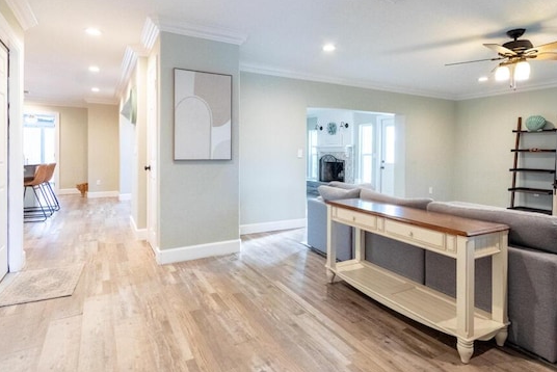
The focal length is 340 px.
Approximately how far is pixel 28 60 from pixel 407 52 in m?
5.26

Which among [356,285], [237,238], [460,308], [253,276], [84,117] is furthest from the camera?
[84,117]

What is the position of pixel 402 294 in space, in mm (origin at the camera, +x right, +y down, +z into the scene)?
(864, 754, 2345)

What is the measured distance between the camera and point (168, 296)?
2691 mm

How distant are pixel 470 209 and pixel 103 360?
2377mm

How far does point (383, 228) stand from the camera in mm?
2339

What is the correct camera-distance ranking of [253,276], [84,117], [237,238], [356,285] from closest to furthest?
1. [356,285]
2. [253,276]
3. [237,238]
4. [84,117]

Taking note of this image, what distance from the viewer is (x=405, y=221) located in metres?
2.11

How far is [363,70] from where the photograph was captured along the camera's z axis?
5070mm

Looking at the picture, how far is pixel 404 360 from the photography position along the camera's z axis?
1869mm

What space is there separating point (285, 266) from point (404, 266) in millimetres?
1230

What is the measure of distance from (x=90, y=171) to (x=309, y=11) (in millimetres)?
7587

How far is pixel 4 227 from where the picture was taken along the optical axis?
2.97 metres

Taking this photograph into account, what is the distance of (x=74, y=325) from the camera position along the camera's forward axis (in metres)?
2.21

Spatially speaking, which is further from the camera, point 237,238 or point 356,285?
point 237,238

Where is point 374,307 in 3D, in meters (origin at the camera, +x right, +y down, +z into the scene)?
(0.72, 0.91, 2.53)

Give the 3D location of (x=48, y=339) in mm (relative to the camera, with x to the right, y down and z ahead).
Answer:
(-1390, 926, 2048)

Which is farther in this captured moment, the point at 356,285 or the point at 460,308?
the point at 356,285

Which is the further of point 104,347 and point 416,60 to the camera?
point 416,60

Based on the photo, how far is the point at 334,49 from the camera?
4097 mm

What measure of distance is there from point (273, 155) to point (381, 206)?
8.79ft

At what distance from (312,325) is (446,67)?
4.26 metres

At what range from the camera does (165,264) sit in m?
3.43
